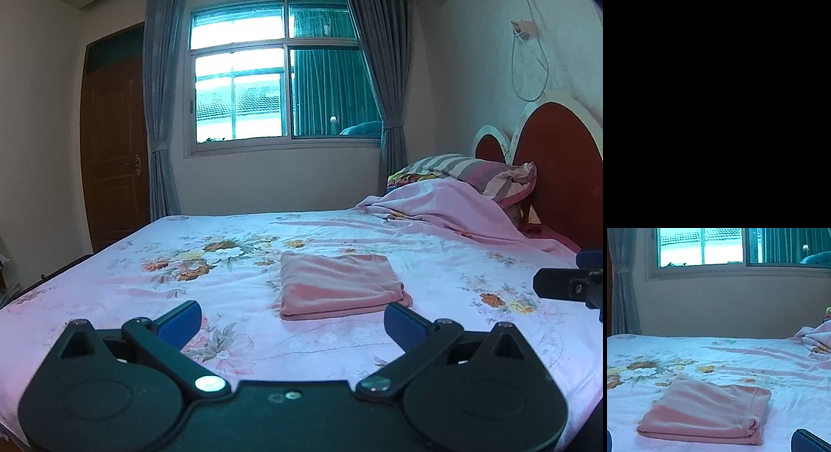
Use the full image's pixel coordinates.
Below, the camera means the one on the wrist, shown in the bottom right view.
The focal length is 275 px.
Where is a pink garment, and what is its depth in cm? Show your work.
Position in the image: (708, 415)
Edge pixels: (652, 405), (764, 420)
Apparent span = √((764 - 652)² + (420 - 405)²) = 113 px
Physical span ≈ 24.0 cm
Distance = focal length × physical span / apparent span = 275 × 24.0 / 113 = 58.4 cm
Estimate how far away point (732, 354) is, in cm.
108.7
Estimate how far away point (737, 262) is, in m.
2.010
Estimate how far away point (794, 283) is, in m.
1.859
